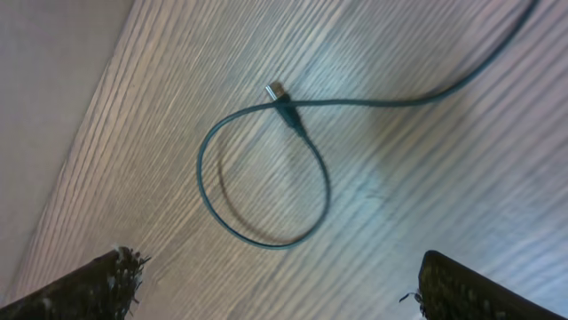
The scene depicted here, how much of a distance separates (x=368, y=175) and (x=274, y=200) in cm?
8.5

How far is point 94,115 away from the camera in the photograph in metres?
0.303

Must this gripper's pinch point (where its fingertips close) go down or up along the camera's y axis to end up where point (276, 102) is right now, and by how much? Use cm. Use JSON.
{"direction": "up", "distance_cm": 8.2}

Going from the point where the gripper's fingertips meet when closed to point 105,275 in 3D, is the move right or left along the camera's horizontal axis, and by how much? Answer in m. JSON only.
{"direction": "left", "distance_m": 0.047}

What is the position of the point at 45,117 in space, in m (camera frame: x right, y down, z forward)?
(-0.228, -0.039, 0.275)

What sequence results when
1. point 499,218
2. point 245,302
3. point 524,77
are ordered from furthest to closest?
1. point 245,302
2. point 499,218
3. point 524,77

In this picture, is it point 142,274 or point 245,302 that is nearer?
point 245,302

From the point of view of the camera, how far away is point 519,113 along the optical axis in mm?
197

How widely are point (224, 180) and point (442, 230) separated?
0.622 feet

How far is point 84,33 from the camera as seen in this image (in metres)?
0.251

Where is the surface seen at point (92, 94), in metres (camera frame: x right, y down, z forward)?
(-0.199, -0.068, 0.302)

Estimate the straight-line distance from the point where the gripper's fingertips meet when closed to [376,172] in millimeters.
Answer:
159

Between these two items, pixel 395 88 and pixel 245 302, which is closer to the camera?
pixel 395 88

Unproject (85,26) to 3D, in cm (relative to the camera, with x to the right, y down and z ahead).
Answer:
(-17.0, -11.5, 24.7)

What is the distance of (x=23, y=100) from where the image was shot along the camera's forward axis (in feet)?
0.812

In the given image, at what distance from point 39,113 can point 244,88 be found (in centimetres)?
19.7

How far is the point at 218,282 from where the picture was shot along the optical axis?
29.7 cm

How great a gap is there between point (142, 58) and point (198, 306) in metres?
0.262

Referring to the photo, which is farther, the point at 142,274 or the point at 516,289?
the point at 142,274

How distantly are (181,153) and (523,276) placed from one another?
0.303m

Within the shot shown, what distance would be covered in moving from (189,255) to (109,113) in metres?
0.170

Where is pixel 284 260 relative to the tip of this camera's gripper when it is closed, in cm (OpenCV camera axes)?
(0.3, 6.0, 17.6)

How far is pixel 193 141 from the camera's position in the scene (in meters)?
0.274

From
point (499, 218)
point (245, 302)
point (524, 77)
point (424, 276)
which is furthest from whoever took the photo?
point (245, 302)

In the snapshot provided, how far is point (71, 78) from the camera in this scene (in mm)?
270

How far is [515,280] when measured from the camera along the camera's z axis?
0.713 feet

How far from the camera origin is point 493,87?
0.198 metres
